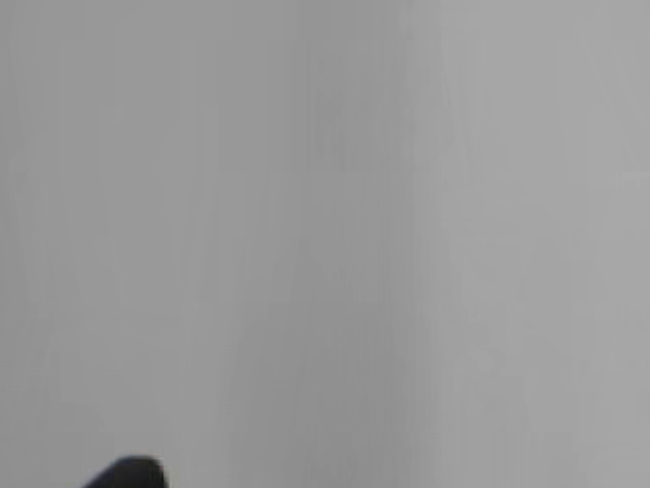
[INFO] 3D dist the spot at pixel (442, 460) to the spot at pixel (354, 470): 3 centimeters.
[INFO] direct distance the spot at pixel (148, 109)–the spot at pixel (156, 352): 11 centimeters.
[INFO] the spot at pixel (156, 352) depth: 42 centimeters.
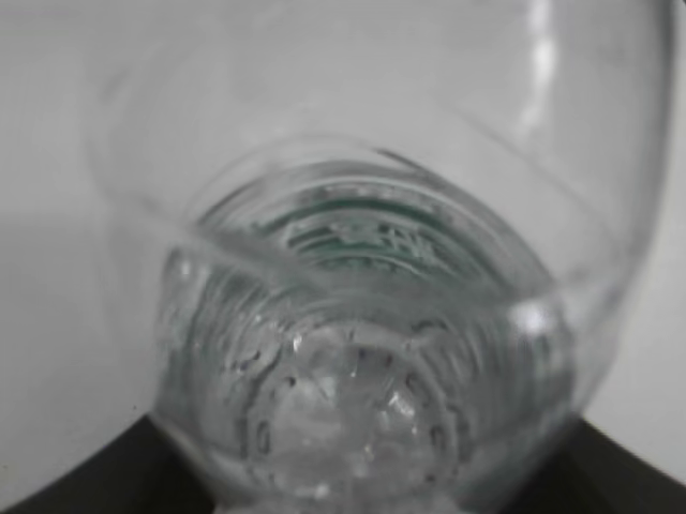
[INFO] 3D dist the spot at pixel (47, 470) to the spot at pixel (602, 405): 16 centimeters.
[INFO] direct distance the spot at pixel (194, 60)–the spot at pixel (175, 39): 2 centimeters.
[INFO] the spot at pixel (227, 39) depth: 28 centimeters.
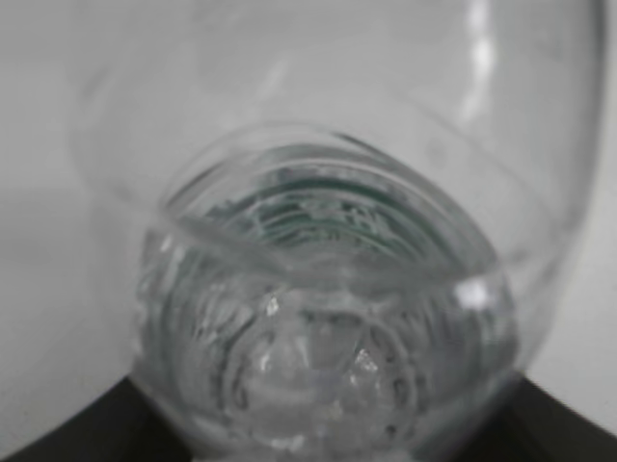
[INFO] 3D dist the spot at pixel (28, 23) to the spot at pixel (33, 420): 24 centimeters.
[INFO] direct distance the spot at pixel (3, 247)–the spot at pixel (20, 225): 1 centimeter.
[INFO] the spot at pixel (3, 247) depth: 19 centimeters.
